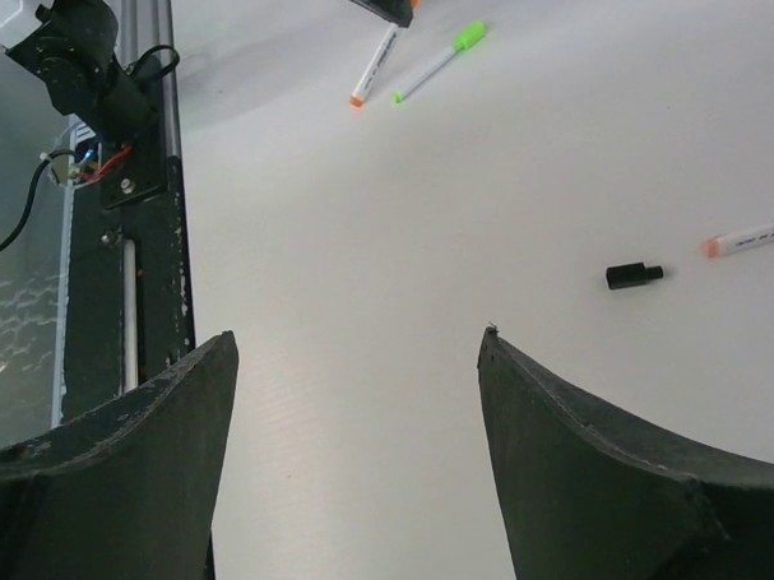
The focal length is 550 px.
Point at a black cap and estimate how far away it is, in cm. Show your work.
Location: (627, 275)
Edge pixels: (607, 279), (662, 270)
Size in the image = √((662 - 607)² + (279 - 270)²) = 56 px
Real size ≈ 3.5 cm
Distance = focal length × real size / size in the image = 550 × 3.5 / 56 = 34.4 cm
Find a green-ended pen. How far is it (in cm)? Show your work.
Location: (469, 36)
Edge pixels: (399, 102), (484, 23)
Size in the image = √((484 - 399)² + (102 - 23)²) = 116 px
Real size ≈ 10.5 cm
Distance = focal length × real size / size in the image = 550 × 10.5 / 116 = 49.8 cm
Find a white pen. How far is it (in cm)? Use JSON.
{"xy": [751, 237], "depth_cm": 35.0}
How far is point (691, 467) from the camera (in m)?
0.068
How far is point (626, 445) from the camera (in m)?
0.079
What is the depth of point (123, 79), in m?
0.523
